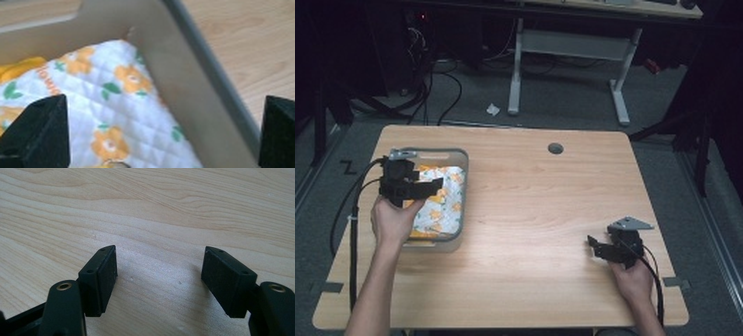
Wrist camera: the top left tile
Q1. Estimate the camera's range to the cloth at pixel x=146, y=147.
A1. It's 218 millimeters away.

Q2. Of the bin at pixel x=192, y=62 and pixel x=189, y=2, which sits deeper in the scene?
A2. The farther one is pixel x=189, y=2.

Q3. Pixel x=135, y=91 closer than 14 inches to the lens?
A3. yes

